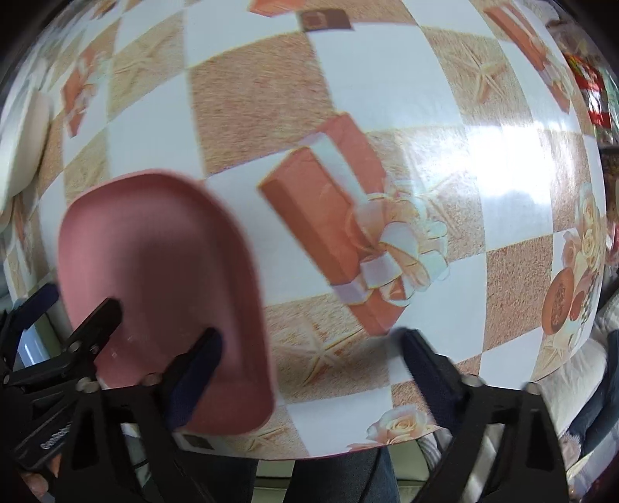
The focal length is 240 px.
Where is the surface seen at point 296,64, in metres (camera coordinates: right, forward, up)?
(-0.007, 0.080, 0.090)

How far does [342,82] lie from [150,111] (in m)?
0.100

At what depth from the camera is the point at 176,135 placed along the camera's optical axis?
0.296 ft

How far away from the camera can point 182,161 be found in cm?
9.4

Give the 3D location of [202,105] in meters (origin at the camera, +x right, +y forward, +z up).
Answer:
(-0.052, 0.086, 0.075)

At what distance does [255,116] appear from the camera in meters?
0.087

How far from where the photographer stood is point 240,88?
0.083 metres

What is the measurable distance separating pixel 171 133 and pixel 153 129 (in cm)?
1.4

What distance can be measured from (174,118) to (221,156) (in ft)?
0.123

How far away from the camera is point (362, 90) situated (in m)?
0.082

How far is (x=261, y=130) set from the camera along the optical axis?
0.294 ft

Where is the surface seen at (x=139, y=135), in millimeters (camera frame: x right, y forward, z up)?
(-93, 90, 69)

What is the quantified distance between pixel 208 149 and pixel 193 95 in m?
0.033

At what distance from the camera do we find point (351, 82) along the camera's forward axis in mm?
82

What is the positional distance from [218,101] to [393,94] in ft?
0.260

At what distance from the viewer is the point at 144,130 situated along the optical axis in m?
0.089

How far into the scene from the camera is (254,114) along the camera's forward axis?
8.7cm
